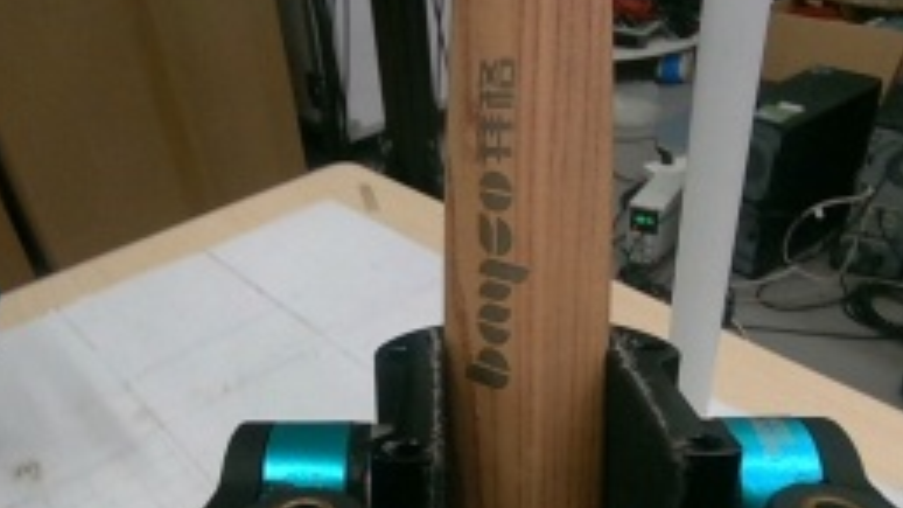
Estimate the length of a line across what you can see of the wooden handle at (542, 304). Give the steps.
Actual span: about 2.0 cm
Edges: (446, 304), (607, 304)
Span in pixels = 607 - 446 = 161 px
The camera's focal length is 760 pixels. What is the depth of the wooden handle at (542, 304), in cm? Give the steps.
Depth = focal length * actual span / span in pixels = 760 * 2.0 / 161 = 9.4 cm
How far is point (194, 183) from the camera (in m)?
1.999
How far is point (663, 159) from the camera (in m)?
2.106
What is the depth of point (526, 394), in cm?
9.3
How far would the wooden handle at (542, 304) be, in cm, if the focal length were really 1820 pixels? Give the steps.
Depth = focal length * actual span / span in pixels = 1820 * 2.0 / 161 = 22.6 cm
